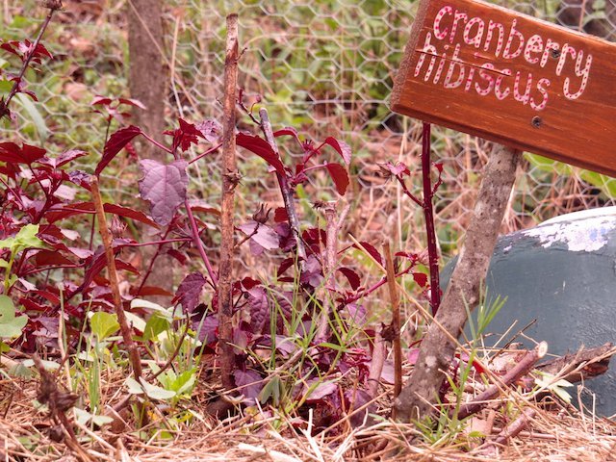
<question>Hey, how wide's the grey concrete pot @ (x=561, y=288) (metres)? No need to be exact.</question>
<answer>roughly 0.4 m</answer>
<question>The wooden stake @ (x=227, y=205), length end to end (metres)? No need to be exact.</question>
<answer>roughly 0.6 m</answer>
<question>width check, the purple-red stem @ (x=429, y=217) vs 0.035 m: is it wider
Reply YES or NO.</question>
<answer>NO</answer>
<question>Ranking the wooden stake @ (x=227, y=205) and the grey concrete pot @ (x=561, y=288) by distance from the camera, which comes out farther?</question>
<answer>the grey concrete pot</answer>
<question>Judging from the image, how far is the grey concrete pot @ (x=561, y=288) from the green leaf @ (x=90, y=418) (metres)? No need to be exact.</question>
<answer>roughly 0.9 m</answer>
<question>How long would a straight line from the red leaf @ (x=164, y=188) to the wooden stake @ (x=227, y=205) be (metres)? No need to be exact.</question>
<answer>roughly 0.1 m</answer>
